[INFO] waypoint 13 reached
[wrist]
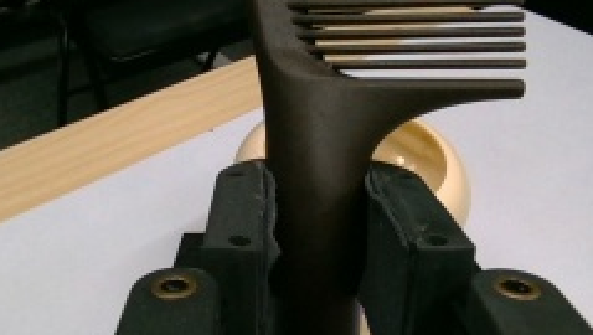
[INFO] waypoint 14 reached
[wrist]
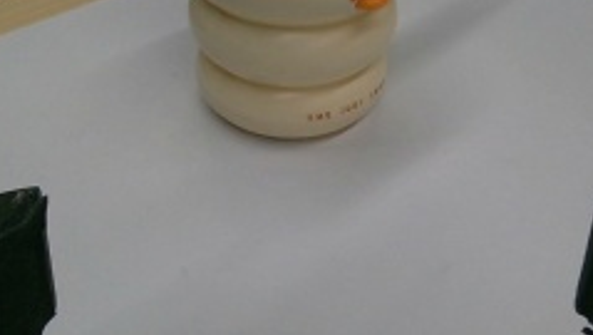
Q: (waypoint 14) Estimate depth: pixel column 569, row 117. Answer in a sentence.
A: From the lens, pixel column 569, row 117 is about 11.9 inches away.
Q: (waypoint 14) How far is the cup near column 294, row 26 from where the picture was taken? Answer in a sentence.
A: In camera coordinates, the cup near column 294, row 26 has a depth of 9.1 inches.
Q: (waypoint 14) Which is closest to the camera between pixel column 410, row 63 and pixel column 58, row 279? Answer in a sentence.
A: Comparing pixel column 410, row 63 and pixel column 58, row 279, the smaller distance from the camera belongs to pixel column 58, row 279.
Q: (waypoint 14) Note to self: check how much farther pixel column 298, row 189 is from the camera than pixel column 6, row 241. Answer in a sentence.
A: With pixel column 6, row 241 set to zero depth, pixel column 298, row 189 sits at 7.2 inches.
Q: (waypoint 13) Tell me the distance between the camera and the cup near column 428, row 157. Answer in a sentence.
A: From the lens, the cup near column 428, row 157 is about 10.0 inches away.
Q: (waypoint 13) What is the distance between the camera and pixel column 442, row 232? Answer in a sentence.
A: The scene depth at pixel column 442, row 232 is 3.2 inches.
